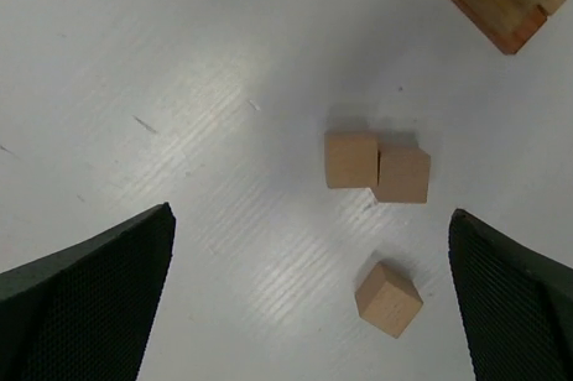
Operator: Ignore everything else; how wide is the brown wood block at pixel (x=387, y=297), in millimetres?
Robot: The brown wood block at pixel (x=387, y=297): about 39mm.
